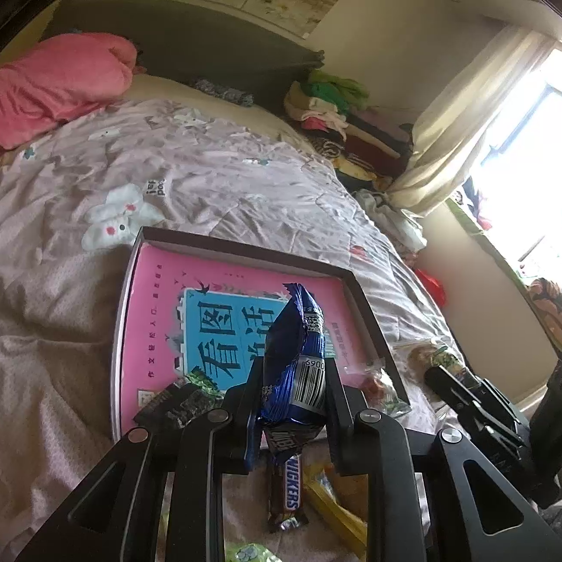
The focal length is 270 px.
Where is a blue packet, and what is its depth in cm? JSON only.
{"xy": [294, 385], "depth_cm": 8.7}
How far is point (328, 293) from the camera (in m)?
0.38
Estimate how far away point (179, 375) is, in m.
0.21
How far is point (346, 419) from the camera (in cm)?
7.7
